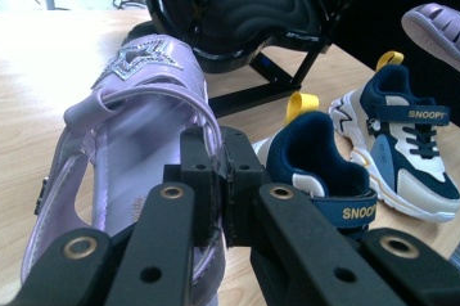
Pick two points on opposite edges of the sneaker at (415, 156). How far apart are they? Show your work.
Actual size ≈ 18.5 cm
Edges: (365, 85), (455, 213)
Size in the image = √((455 - 365)² + (213 - 85)²) = 156 px
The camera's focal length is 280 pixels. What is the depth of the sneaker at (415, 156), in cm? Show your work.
Distance = focal length · actual size / size in the image = 280 · 18.5 / 156 = 33.2 cm
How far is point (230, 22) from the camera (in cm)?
31.4
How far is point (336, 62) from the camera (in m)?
0.599
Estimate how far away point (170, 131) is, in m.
0.129
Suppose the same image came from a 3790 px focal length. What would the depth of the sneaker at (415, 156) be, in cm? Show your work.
Distance = focal length · actual size / size in the image = 3790 · 18.5 / 156 = 449.5 cm
